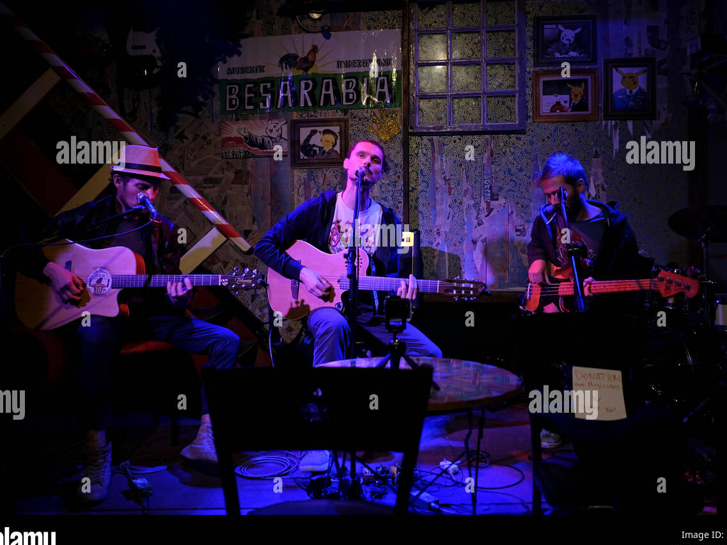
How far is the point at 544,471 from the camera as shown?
6.38 ft

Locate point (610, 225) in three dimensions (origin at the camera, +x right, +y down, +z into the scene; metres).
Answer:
(1.83, -0.35, 3.90)

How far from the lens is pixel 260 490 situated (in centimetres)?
282

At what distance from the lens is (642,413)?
2.19 m

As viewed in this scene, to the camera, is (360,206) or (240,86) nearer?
(360,206)

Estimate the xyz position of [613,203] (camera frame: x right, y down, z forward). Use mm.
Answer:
(2111, -583, 4438)

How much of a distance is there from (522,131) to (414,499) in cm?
358

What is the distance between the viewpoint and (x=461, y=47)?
16.5 ft

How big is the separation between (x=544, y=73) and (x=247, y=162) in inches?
117

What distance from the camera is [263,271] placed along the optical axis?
17.4 ft

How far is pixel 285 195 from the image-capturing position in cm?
526

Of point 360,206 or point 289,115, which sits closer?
point 360,206

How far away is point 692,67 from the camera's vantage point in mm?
4752

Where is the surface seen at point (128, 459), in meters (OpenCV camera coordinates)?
(-1.45, 1.15, 3.33)

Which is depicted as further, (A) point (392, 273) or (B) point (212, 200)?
(B) point (212, 200)

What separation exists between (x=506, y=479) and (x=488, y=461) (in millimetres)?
263

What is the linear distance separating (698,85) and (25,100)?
6327mm

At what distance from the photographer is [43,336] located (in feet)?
13.3

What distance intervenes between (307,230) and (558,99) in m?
2.75

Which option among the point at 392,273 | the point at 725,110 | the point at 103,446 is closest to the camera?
the point at 103,446

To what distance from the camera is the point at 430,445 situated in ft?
11.6

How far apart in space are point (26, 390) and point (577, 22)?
18.4 feet

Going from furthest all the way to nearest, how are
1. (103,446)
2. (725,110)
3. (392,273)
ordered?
(725,110), (392,273), (103,446)
